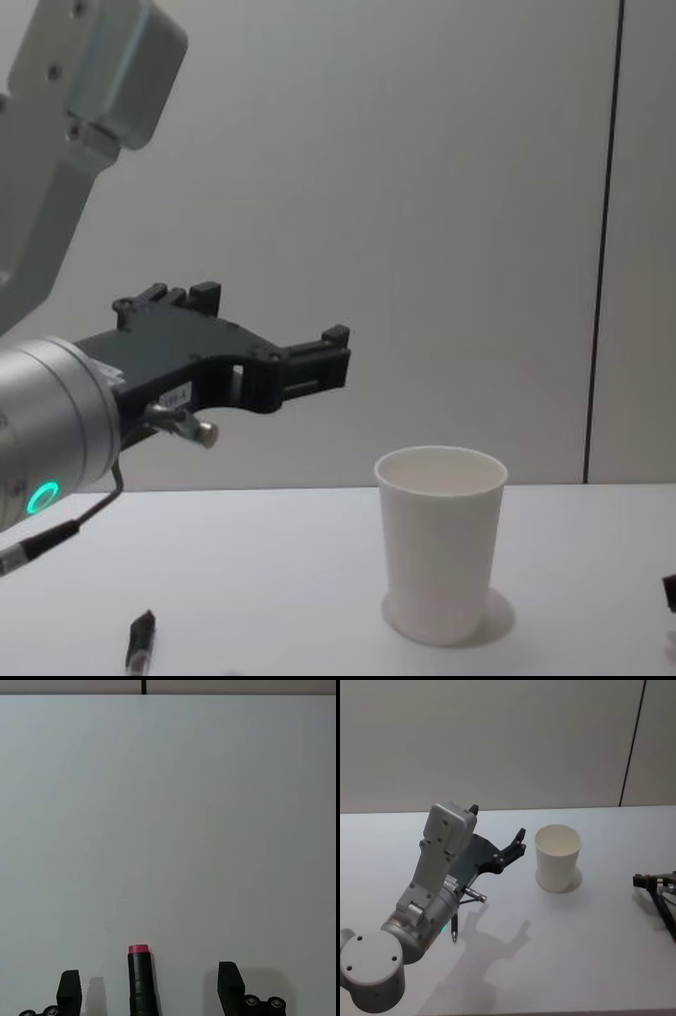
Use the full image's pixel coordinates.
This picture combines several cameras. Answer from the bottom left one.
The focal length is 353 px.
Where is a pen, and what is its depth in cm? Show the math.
Location: (141, 993)
Edge pixels: (129, 1002), (156, 1000)
Apparent span = √((156 - 129)² + (1002 - 1000)²) = 27 px
Real span ≈ 1.5 cm
Distance = focal length × real span / apparent span = 353 × 1.5 / 27 = 19.6 cm
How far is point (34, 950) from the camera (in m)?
0.23
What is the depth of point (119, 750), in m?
0.30
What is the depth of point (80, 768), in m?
0.29
